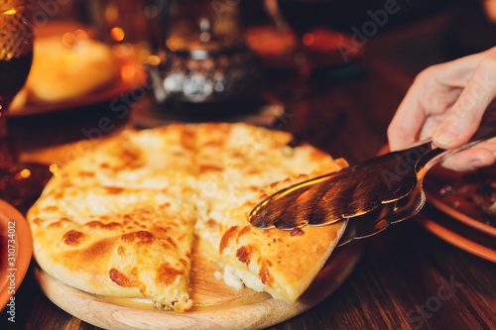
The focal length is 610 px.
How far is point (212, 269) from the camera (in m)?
0.454
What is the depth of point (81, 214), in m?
0.482
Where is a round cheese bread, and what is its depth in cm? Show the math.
Location: (174, 209)
Endpoints: (31, 224), (343, 224)
Size in the image = 343 - 31 = 312 px
True size ≈ 24.5 cm
Depth = focal length × true size / size in the image = 610 × 24.5 / 312 = 47.9 cm
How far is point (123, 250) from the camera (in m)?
0.431
